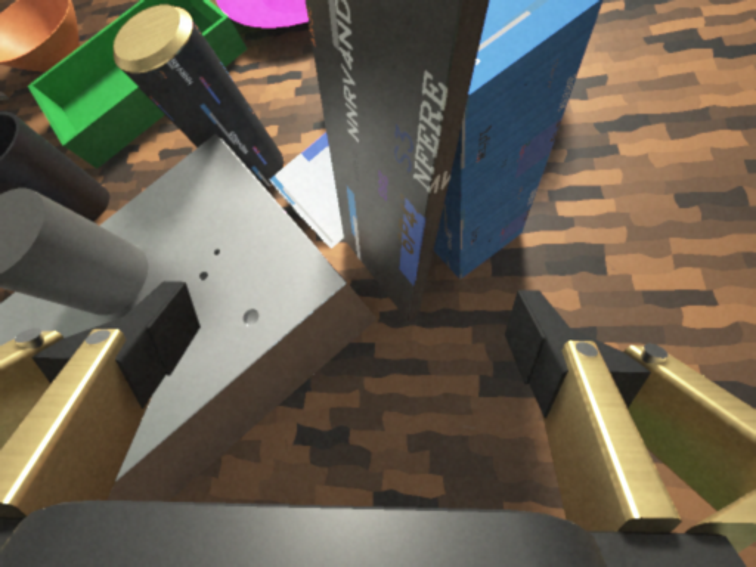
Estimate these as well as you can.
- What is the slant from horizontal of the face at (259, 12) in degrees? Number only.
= 22
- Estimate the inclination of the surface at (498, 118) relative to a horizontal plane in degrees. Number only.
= 90
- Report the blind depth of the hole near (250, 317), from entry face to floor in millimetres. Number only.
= 4
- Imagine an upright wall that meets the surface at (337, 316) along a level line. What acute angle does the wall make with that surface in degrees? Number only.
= 0
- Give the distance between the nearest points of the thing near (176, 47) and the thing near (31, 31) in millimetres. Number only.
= 292
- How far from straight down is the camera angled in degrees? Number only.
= 23
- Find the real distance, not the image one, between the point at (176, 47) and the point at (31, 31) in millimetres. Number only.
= 463
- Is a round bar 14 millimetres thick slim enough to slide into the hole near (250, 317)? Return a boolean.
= False
